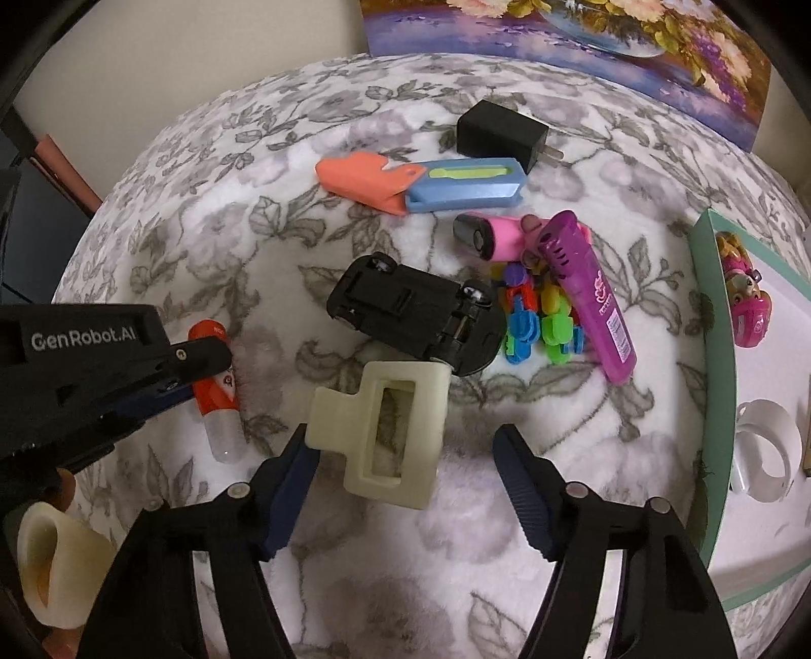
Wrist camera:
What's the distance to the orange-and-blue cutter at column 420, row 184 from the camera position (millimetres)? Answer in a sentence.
The distance between the lens and the orange-and-blue cutter at column 420, row 184 is 151 millimetres.
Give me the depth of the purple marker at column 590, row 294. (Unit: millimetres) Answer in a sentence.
Relative to the camera, the purple marker at column 590, row 294 sits at a depth of 94 millimetres.
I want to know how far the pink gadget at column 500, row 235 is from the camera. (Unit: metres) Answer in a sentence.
From where the picture was taken, the pink gadget at column 500, row 235 is about 0.11 metres away.
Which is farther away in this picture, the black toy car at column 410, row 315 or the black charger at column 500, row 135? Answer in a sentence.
Checking the black toy car at column 410, row 315 against the black charger at column 500, row 135, the farther from the camera turns out to be the black charger.
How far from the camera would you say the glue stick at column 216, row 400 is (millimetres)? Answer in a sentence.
The camera sees the glue stick at column 216, row 400 at a depth of 126 millimetres.
